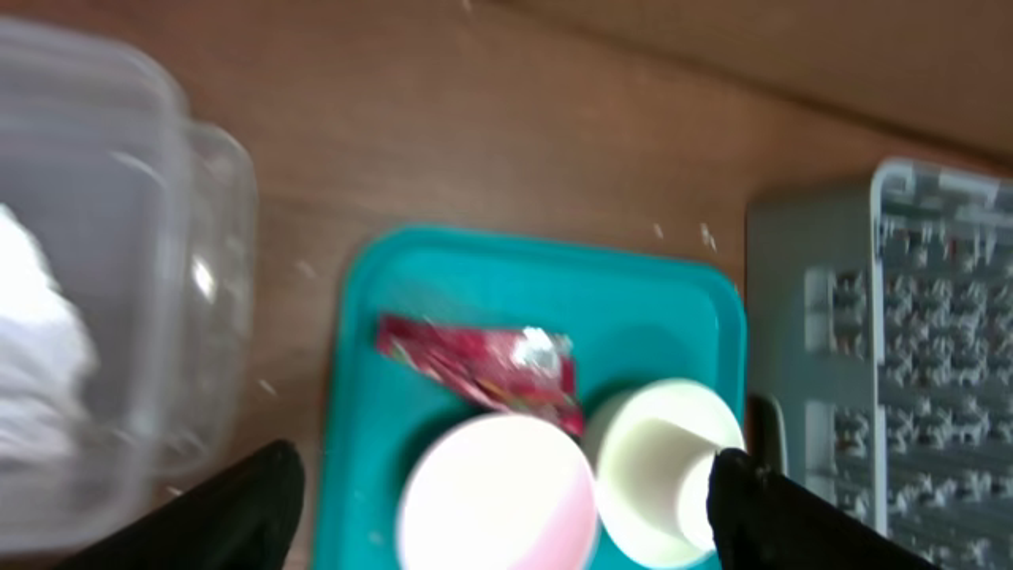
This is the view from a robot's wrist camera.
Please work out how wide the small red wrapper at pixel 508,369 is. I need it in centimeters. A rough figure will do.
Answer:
About 5 cm, judging by the image.
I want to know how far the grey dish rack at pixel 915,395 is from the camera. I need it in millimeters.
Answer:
The camera is 467 mm from the grey dish rack at pixel 915,395.
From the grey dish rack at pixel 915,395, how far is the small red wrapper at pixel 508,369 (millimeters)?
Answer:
Around 401 mm, point to point.
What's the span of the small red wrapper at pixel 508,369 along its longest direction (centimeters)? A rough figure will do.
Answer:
Somewhere around 13 cm.
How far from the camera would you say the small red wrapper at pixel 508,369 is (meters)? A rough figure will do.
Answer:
I'd estimate 0.33 m.
